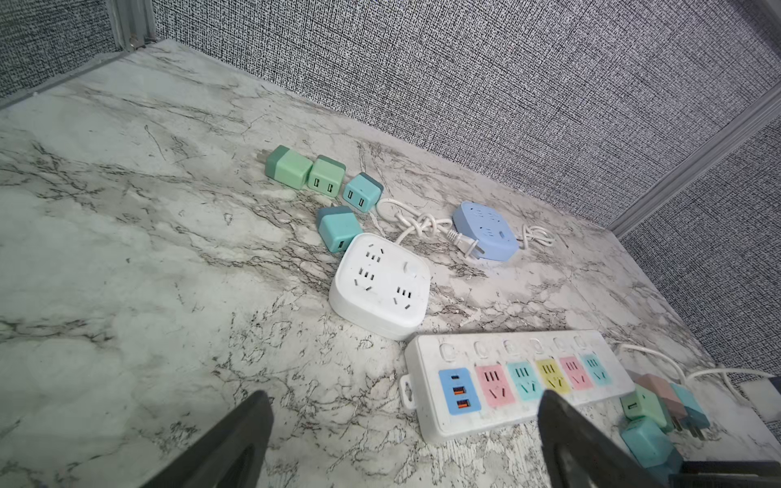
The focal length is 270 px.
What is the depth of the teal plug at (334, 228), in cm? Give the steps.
Actual size ≈ 4.3 cm
Opposite edges: (321, 236), (355, 217)
Size in the image = √((355 − 321)² + (236 − 217)²) = 39 px
Depth = focal length × actual size / size in the image = 270 × 4.3 / 39 = 29.8 cm
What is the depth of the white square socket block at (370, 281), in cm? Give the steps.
Actual size ≈ 9.3 cm
Opposite edges: (338, 267), (426, 307)
Size in the image = √((426 − 338)² + (307 − 267)²) = 97 px
Depth = focal length × actual size / size in the image = 270 × 9.3 / 97 = 25.9 cm
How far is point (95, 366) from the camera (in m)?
0.170
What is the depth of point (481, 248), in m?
0.405
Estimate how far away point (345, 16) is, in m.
0.466
